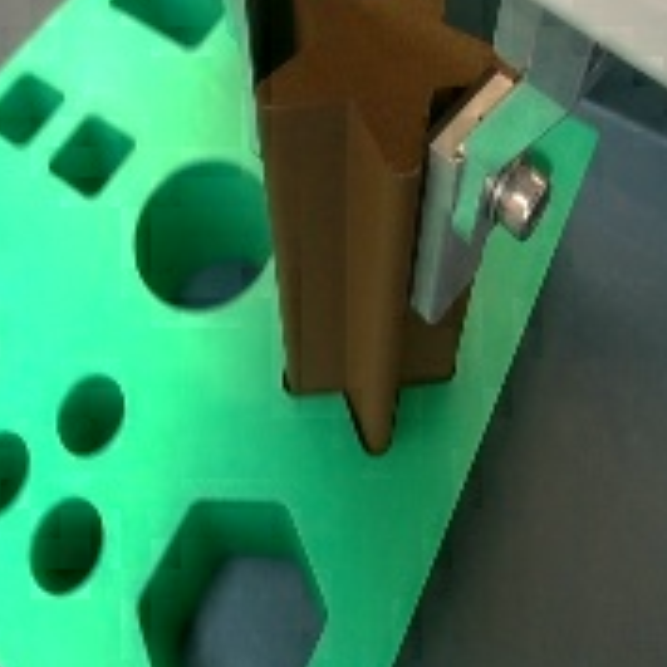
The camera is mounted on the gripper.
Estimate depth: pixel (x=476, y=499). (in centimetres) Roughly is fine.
23 centimetres
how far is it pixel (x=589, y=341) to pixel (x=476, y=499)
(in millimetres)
75 millimetres
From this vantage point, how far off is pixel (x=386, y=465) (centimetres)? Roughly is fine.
18 centimetres
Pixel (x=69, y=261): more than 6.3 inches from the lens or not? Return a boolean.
True
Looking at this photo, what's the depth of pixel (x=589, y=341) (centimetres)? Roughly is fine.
25 centimetres
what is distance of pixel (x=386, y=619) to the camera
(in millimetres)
162 millimetres
